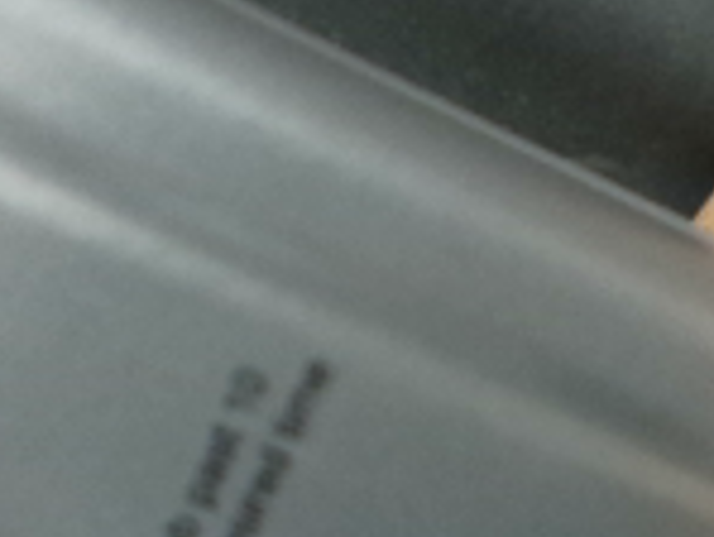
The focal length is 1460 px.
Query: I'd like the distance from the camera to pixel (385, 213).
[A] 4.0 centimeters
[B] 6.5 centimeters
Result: B
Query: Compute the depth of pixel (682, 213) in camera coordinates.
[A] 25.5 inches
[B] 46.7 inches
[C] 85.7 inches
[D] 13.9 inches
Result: D
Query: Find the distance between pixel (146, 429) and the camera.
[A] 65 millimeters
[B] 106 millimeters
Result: A
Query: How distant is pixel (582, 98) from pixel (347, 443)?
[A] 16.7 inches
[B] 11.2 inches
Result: B
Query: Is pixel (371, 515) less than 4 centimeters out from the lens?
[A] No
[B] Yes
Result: A
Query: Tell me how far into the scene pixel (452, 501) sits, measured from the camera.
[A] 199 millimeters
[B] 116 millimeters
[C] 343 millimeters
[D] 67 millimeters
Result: D
